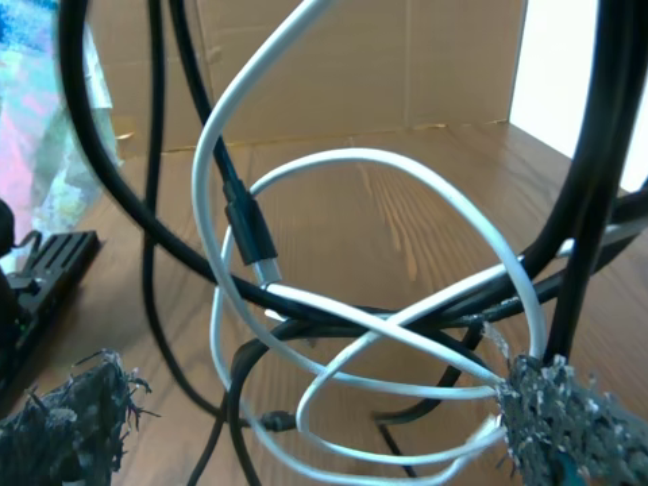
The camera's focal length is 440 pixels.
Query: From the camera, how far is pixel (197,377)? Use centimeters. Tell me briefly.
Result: Pixel (197,377) is at a depth of 37.5 cm.
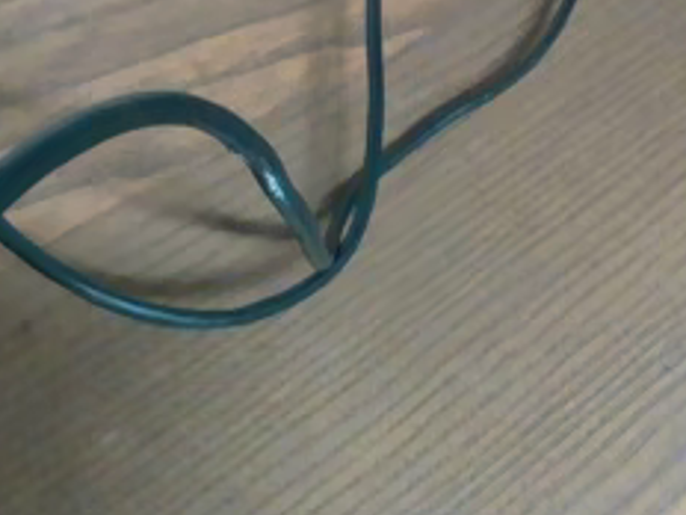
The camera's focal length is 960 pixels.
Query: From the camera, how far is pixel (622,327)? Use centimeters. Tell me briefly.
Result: Pixel (622,327) is at a depth of 29.7 cm.
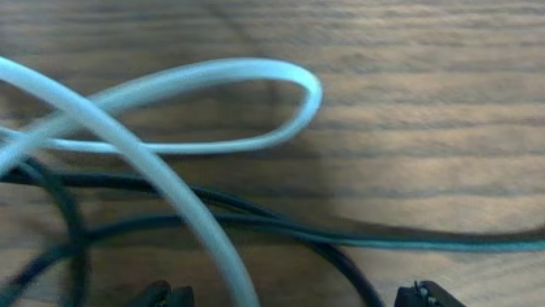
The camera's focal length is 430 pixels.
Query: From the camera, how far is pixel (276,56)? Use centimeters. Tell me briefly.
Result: Pixel (276,56) is at a depth of 15.4 cm.
